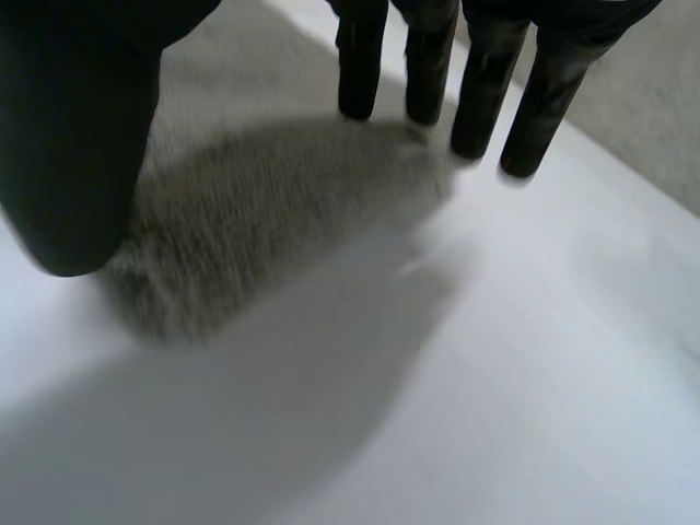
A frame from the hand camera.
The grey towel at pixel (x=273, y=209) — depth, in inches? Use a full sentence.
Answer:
The scene depth at the grey towel at pixel (x=273, y=209) is 7.3 inches.
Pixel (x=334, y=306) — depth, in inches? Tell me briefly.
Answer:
The scene depth at pixel (x=334, y=306) is 6.4 inches.
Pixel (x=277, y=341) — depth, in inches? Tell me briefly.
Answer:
The scene depth at pixel (x=277, y=341) is 5.6 inches.
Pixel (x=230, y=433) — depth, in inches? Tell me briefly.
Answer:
The scene depth at pixel (x=230, y=433) is 4.6 inches.
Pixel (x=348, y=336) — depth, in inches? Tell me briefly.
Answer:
The scene depth at pixel (x=348, y=336) is 6.2 inches.
